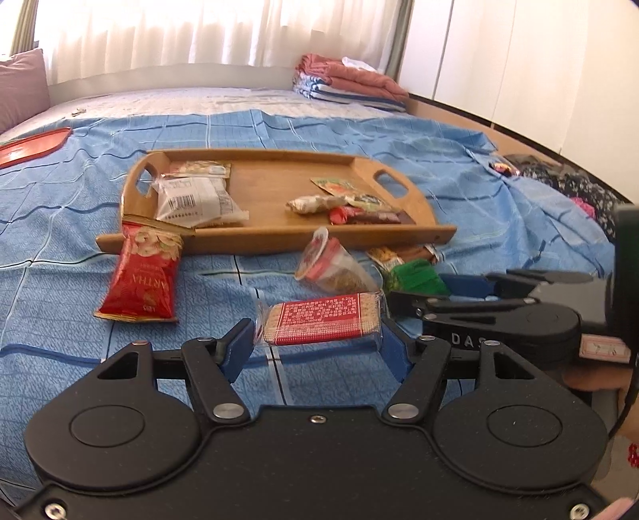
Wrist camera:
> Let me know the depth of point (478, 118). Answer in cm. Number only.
114.0
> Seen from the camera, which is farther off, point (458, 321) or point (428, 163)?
point (428, 163)
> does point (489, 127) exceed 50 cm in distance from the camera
yep
